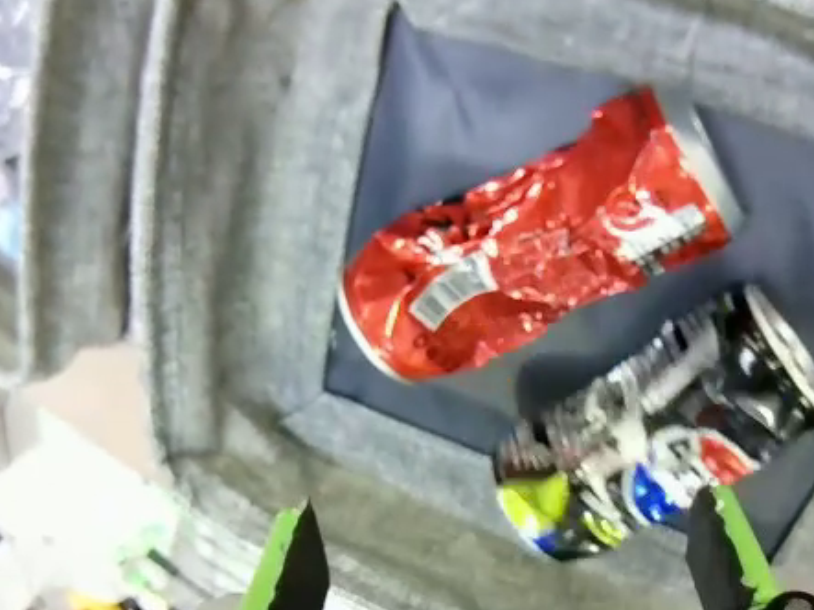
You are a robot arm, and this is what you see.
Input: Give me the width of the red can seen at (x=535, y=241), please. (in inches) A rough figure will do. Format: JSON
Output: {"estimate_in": 2}
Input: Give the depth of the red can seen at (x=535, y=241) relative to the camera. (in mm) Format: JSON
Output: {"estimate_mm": 194}
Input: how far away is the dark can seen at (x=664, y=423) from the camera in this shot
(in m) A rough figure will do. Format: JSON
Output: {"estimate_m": 0.20}
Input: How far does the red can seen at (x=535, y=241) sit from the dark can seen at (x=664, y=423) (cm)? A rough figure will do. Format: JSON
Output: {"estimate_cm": 7}
